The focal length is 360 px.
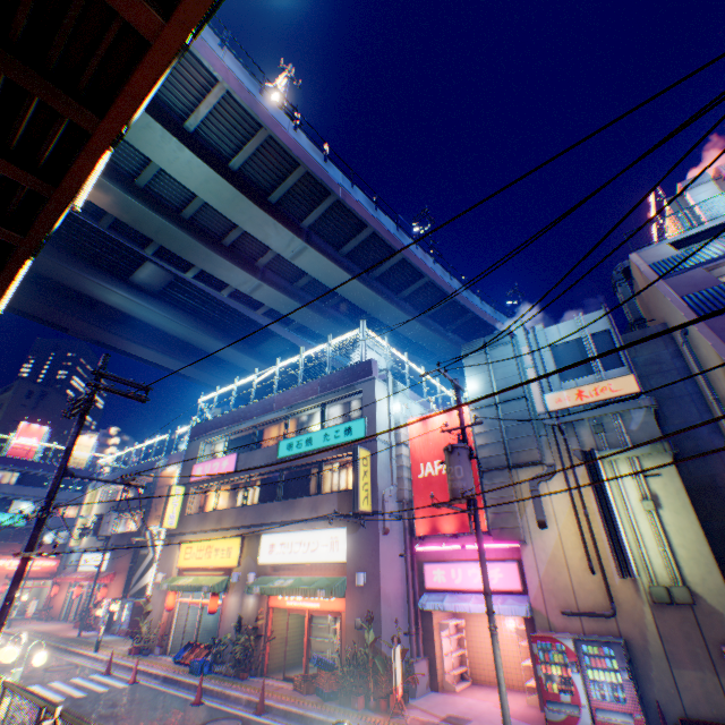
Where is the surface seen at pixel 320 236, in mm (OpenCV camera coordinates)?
(-3065, -9114, 26156)

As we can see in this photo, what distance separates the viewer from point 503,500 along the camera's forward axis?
512 inches

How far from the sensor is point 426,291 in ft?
104

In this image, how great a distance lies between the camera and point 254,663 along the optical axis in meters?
15.1

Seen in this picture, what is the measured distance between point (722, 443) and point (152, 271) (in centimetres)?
3656

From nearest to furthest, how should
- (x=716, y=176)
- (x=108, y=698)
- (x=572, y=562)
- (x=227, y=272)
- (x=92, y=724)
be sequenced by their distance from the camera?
(x=92, y=724) < (x=572, y=562) < (x=108, y=698) < (x=716, y=176) < (x=227, y=272)

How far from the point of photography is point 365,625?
12.3m

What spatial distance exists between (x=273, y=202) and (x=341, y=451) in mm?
16517

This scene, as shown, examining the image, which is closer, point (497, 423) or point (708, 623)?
point (708, 623)

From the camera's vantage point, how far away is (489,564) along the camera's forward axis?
1323cm

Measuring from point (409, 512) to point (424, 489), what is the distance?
51.2 inches

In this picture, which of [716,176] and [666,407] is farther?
[716,176]

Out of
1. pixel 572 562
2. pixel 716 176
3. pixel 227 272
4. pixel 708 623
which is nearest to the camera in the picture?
pixel 708 623

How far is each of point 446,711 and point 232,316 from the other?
3356 cm

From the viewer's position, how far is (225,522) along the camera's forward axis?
64.6 ft

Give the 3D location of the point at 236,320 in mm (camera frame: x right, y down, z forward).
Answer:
(-12936, -4351, 37125)

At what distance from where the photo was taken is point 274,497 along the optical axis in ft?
62.7

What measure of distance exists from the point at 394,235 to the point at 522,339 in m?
15.8

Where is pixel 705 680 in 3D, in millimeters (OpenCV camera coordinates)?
(8515, 7896, 9008)

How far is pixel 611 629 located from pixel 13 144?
1736 centimetres

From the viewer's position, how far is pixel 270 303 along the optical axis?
30125 mm

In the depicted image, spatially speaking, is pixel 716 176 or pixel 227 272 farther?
pixel 227 272

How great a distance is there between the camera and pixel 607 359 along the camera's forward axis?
13.2 m
